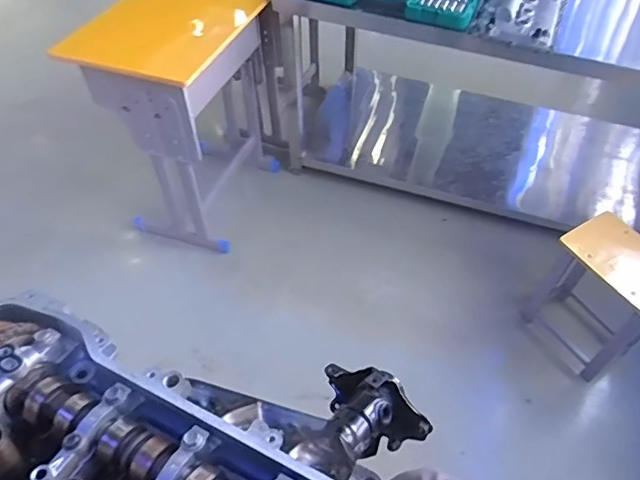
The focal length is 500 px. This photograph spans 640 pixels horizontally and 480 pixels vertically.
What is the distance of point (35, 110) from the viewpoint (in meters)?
2.331

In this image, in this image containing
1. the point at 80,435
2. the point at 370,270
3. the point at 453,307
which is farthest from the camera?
the point at 370,270

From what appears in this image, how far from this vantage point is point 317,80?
8.277ft

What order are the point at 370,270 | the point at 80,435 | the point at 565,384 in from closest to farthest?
the point at 80,435, the point at 565,384, the point at 370,270

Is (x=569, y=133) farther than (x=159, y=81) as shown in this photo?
Yes

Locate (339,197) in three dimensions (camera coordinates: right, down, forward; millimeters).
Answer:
(86, -177, 2070)

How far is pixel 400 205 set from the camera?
2029 millimetres

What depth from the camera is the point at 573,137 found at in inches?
89.59

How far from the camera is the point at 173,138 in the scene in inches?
60.56

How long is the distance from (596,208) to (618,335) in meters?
0.585

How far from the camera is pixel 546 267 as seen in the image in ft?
5.926

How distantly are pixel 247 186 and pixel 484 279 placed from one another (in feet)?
3.414

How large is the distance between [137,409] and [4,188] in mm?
2032

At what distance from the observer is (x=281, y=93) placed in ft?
6.823

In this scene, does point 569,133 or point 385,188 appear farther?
point 569,133

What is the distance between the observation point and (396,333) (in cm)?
178.0

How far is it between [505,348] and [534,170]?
0.922 meters

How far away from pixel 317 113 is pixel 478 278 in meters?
1.281

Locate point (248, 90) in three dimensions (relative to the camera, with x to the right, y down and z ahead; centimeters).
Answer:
(-27.0, -58.0, 196.3)

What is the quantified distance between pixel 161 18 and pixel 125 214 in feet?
2.601

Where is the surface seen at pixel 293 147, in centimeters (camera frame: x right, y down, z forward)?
(-11.0, -40.0, 217.9)

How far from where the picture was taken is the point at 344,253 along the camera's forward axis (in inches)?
79.04
